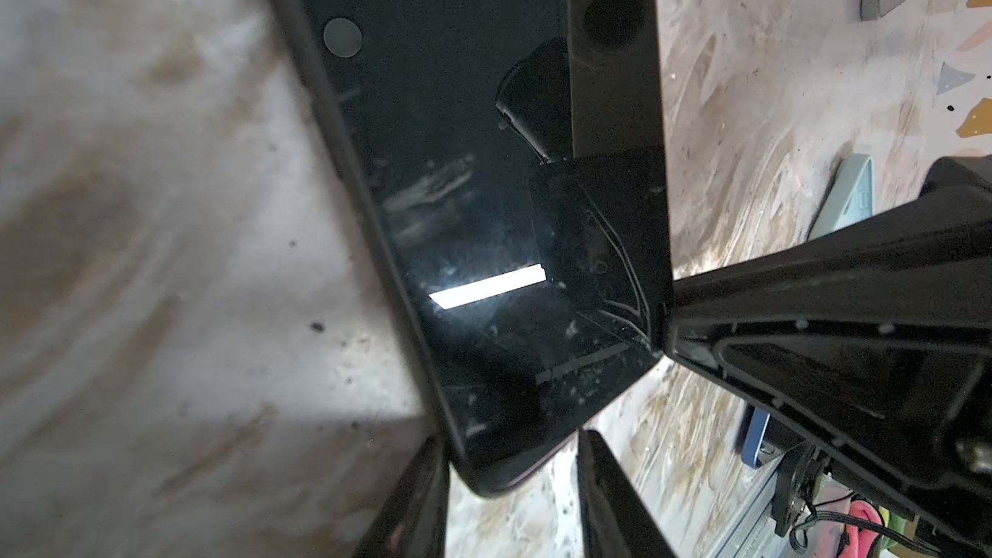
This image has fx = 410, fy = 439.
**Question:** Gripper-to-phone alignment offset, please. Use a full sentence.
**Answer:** Lining up the fingers on the phone means moving them 0.6cm to the left and 8.4cm up.

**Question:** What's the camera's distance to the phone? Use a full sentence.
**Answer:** Seen from the camera, the phone lies at a depth of 7.7cm.

